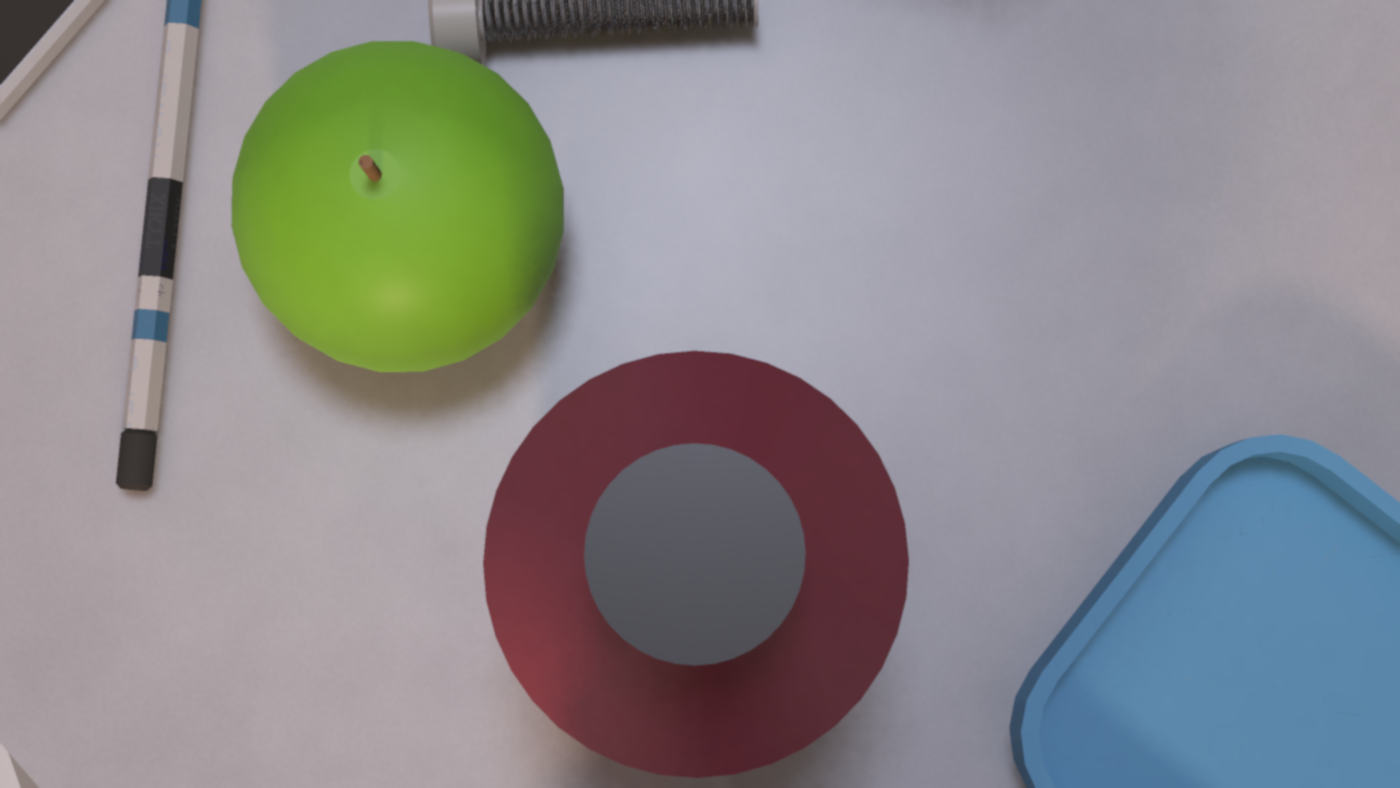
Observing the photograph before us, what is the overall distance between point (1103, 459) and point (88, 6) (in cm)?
22.9

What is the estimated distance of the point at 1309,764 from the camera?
40.4 cm

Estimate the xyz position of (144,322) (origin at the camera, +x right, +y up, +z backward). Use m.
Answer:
(-0.112, 0.014, -0.410)

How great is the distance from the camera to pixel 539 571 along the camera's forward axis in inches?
11.93

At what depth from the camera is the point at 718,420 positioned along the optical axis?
0.302 meters

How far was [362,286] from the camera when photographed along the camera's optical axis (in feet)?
1.194

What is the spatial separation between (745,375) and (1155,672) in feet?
0.451

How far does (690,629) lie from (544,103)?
0.583ft

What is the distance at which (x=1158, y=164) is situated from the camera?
42.1 cm

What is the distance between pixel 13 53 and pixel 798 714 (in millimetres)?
223

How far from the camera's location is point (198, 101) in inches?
16.63

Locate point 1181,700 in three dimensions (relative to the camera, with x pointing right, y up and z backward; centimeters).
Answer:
(9.6, -6.1, -40.6)

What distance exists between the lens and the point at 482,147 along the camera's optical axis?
1.203 ft

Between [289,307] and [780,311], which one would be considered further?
[780,311]

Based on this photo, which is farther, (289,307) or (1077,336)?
(1077,336)

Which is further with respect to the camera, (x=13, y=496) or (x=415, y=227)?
(x=13, y=496)

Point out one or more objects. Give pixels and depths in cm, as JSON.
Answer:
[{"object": "bottle", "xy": [696, 564], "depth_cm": 27.4}]

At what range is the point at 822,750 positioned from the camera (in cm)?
40.8
